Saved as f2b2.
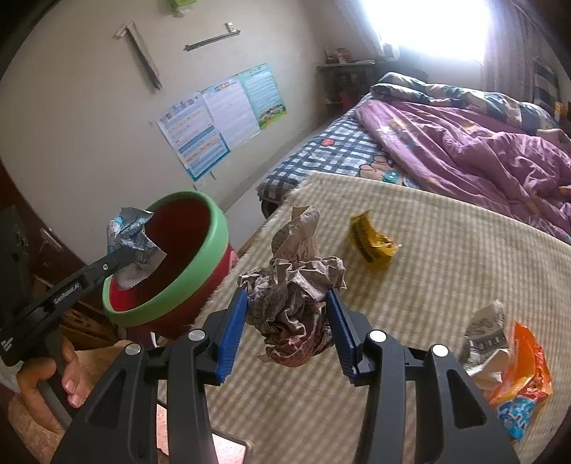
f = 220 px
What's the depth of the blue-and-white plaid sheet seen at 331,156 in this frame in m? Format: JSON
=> {"value_m": 0.993}
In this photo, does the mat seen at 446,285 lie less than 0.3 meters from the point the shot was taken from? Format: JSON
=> {"value": true}
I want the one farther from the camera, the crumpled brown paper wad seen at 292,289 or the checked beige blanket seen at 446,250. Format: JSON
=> {"value": "checked beige blanket"}
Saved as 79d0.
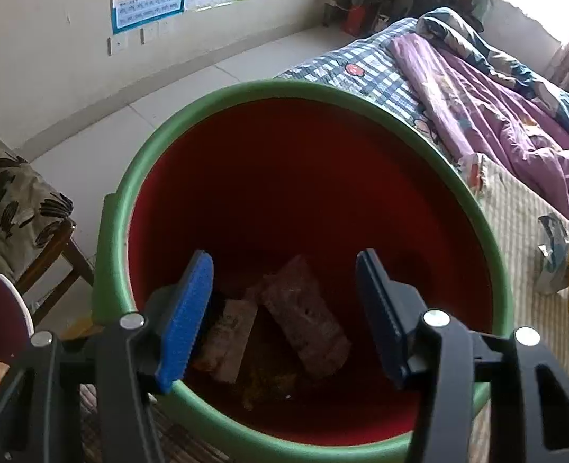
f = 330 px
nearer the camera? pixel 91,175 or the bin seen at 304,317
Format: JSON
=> {"value": "bin seen at 304,317"}
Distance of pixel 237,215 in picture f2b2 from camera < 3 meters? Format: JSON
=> {"value": true}
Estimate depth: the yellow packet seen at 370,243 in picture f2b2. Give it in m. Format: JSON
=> {"value_m": 0.218}
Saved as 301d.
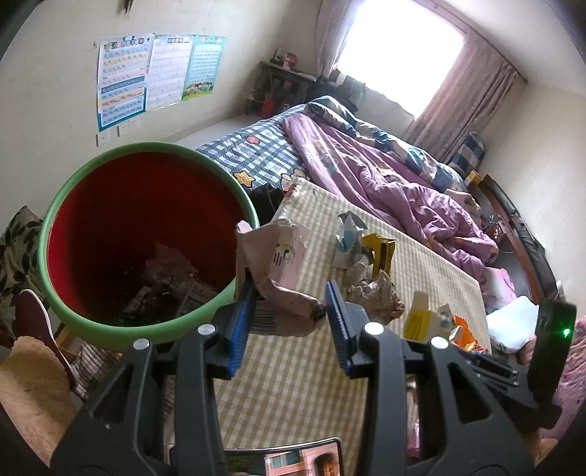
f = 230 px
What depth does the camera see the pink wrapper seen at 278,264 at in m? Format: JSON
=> {"value_m": 0.111}
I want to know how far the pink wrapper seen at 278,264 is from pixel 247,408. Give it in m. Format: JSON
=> {"value_m": 0.151}
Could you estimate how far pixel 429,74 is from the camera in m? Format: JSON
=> {"value_m": 1.829}
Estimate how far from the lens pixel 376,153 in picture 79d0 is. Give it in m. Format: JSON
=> {"value_m": 0.252}
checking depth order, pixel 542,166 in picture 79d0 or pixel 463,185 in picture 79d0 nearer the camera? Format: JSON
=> {"value": "pixel 463,185 in picture 79d0"}
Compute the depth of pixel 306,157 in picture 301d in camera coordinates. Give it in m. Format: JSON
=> {"value_m": 1.173}
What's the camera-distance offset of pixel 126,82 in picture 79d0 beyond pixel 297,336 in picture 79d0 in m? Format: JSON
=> {"value_m": 0.966}
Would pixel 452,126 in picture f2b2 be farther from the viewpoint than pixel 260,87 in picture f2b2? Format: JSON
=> {"value": false}
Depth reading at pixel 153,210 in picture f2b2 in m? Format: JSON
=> {"value_m": 0.357}
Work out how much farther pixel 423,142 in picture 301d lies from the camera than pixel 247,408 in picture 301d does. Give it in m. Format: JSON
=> {"value_m": 2.137}
